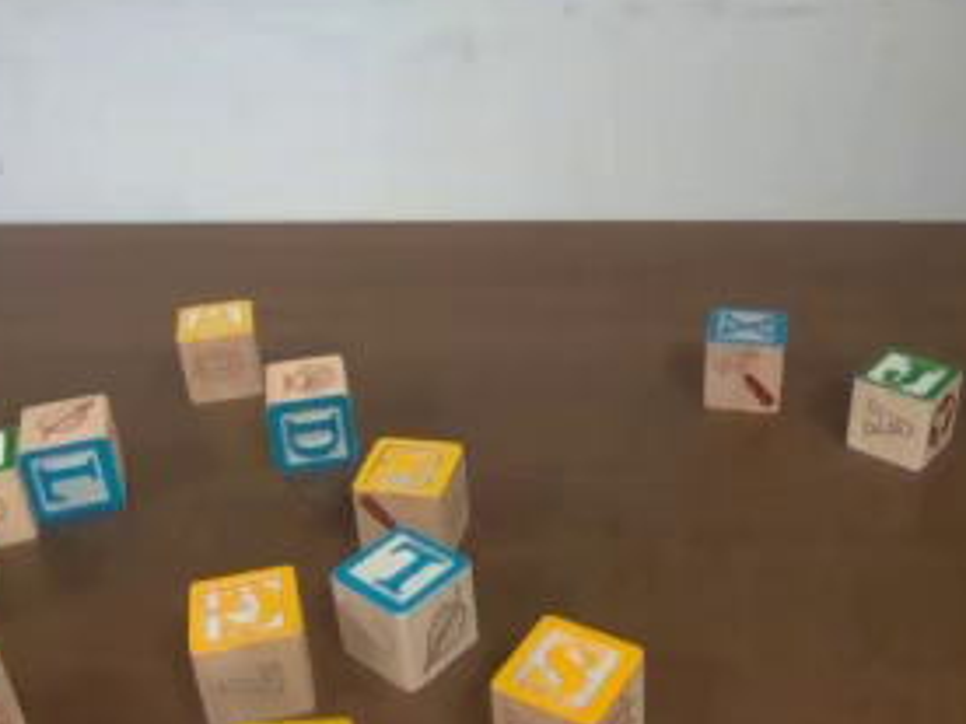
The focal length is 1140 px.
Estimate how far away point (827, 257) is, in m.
0.608
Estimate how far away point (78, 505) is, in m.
0.415
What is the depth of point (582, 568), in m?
0.390
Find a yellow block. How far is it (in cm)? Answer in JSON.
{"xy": [568, 673], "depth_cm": 29.3}
